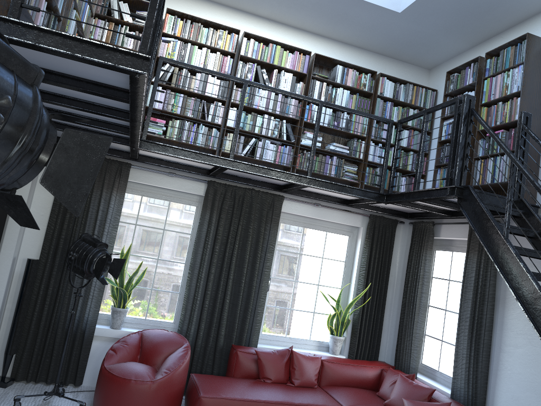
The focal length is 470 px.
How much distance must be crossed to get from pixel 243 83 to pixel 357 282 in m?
2.89

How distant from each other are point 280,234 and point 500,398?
283 cm

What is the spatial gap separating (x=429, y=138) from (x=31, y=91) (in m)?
5.69

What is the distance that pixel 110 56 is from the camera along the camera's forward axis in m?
2.21

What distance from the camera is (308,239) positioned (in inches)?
233

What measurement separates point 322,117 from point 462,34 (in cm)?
185

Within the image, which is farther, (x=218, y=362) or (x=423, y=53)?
(x=423, y=53)

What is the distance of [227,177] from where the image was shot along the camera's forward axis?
18.0 feet

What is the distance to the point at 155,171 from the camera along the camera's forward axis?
522 cm

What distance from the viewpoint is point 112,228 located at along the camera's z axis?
5.01 m

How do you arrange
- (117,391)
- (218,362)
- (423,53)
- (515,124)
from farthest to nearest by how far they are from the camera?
(423,53) > (218,362) > (515,124) > (117,391)

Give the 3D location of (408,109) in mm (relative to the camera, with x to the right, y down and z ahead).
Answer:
(1774, -956, 6011)

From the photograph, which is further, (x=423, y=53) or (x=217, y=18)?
(x=423, y=53)

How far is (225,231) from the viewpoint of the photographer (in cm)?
539

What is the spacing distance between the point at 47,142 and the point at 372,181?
503 centimetres

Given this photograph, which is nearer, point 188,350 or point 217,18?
point 188,350

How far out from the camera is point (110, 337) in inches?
198

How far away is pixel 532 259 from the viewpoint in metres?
4.21

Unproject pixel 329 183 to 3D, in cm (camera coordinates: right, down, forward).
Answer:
(62, -1, 490)

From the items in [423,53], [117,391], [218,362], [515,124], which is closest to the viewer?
[117,391]

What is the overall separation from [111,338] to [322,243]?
270cm

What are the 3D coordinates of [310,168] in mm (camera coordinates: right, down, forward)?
(412, -158, 4835)

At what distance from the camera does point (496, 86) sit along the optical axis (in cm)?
472
